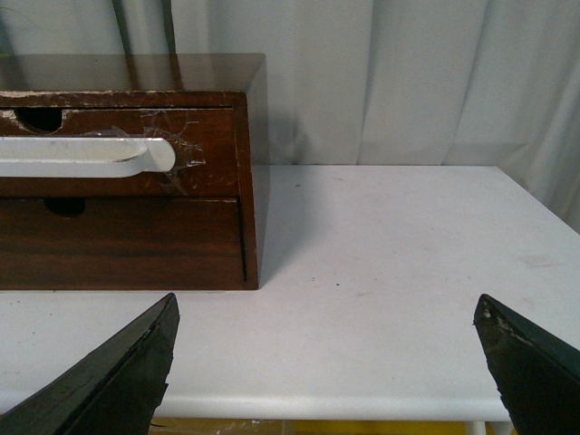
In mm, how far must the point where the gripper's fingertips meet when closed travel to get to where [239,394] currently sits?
226

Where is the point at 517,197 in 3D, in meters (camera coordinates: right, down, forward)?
(0.367, -0.040, 0.576)

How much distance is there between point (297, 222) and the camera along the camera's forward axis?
1.679 feet

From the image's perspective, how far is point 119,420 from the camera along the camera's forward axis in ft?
0.238

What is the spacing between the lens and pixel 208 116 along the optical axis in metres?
0.288

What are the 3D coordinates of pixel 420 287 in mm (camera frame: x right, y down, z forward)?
(143, 72, 395)

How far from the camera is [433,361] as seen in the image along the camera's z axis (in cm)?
31.5

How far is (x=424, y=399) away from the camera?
285 millimetres

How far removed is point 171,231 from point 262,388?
16.3 centimetres

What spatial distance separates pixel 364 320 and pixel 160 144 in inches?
9.77

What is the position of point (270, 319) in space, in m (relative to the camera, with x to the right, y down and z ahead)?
(-0.019, 0.096, 0.355)

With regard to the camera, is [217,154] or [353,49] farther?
[353,49]

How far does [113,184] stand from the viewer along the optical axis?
12.54 inches

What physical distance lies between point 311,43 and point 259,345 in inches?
17.40

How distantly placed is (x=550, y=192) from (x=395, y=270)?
0.429 m

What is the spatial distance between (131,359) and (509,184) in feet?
2.237

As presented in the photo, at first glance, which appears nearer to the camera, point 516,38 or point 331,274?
point 331,274

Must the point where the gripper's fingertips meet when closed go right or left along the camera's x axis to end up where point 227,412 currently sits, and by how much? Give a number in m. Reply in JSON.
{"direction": "left", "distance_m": 0.058}

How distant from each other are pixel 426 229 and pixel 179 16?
18.20 inches

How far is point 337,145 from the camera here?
640mm

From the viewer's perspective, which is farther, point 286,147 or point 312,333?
point 286,147

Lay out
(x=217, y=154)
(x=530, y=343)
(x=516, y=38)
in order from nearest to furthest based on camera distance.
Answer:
(x=530, y=343), (x=217, y=154), (x=516, y=38)

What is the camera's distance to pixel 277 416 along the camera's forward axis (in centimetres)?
28.1

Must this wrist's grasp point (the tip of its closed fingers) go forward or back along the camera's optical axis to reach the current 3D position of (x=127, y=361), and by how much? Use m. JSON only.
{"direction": "back", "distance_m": 0.026}

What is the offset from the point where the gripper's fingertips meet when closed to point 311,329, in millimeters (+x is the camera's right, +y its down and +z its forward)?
(12, 80, 245)

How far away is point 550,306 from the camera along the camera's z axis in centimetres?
37.3

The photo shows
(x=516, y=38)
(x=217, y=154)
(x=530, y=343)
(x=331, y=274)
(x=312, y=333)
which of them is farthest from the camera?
(x=516, y=38)
